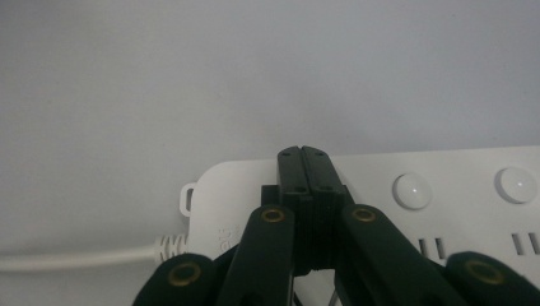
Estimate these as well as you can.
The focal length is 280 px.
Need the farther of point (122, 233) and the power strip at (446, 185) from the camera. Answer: point (122, 233)
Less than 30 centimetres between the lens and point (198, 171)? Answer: yes
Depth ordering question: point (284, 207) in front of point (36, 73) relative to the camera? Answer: yes
